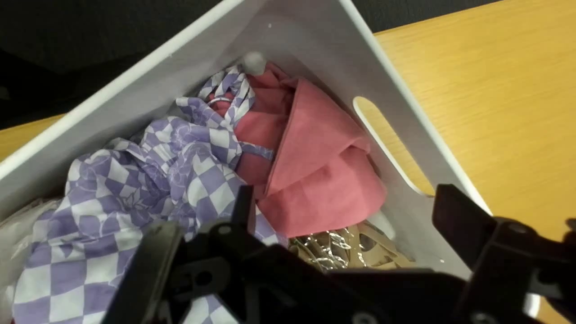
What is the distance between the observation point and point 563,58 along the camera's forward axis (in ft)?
1.410

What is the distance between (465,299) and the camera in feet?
0.244

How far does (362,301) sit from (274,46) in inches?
9.56

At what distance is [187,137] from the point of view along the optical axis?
25.0cm

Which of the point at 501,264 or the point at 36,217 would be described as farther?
the point at 36,217

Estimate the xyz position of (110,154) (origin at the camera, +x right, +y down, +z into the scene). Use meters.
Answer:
(-0.114, -0.005, 0.212)

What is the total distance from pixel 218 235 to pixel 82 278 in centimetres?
10.6

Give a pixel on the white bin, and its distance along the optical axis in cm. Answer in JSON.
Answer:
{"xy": [400, 103], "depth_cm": 20.4}

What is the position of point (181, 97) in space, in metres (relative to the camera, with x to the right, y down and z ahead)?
(-0.090, -0.056, 0.281)

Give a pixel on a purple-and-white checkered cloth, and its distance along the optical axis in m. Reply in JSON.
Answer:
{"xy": [121, 198], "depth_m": 0.209}

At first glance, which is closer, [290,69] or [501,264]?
[501,264]

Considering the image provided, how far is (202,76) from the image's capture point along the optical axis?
0.267 metres

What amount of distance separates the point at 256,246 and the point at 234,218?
0.027 metres

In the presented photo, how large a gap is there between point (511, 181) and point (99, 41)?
104.7cm

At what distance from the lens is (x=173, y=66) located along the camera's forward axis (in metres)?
0.191

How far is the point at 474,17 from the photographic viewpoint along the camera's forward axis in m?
0.393

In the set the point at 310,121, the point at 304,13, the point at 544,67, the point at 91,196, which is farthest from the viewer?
the point at 544,67

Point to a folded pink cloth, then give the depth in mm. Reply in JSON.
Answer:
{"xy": [315, 175], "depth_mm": 252}

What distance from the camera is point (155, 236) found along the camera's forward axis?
0.348 feet

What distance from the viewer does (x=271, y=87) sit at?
1.017ft
